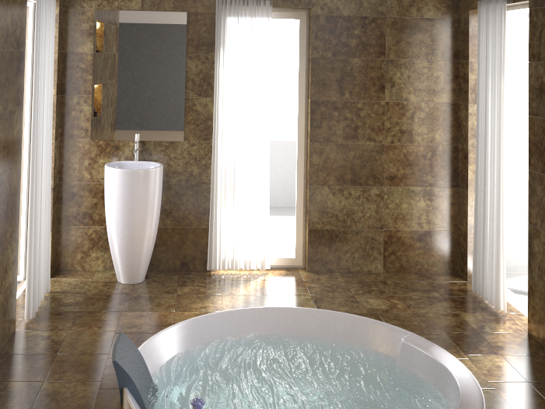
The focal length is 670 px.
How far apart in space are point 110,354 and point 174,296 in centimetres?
128

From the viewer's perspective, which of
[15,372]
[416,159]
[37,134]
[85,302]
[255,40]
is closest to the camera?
[15,372]

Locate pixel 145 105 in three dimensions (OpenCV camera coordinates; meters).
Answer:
(-1.04, -0.79, 5.49)

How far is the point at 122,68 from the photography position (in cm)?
541

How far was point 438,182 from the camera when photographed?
19.4ft

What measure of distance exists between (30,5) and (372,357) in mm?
3485

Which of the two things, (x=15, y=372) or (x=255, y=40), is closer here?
(x=15, y=372)

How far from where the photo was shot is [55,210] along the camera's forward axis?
18.1 ft

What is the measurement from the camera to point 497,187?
5.09 meters

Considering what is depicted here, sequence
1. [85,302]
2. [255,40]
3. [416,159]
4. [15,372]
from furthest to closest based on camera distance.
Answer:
[416,159], [255,40], [85,302], [15,372]

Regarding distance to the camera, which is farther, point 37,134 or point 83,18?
point 83,18

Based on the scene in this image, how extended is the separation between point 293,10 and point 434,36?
1219 millimetres

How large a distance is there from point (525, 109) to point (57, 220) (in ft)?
12.7

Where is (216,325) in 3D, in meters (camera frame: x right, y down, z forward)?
(-0.34, 0.70, 4.38)

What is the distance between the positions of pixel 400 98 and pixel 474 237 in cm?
122

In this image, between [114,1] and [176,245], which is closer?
[114,1]

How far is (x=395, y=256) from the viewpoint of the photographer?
599cm

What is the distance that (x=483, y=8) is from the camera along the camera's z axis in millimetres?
5058

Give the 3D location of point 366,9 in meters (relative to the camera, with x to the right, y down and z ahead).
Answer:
(0.81, -1.61, 5.53)

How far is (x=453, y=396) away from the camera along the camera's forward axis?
372 centimetres

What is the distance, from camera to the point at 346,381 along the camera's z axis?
3941 mm

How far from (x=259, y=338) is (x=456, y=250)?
2355mm

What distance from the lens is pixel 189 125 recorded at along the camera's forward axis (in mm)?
5578
